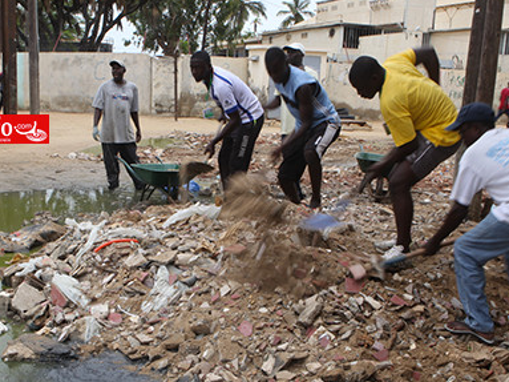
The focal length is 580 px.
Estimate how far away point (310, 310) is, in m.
3.645
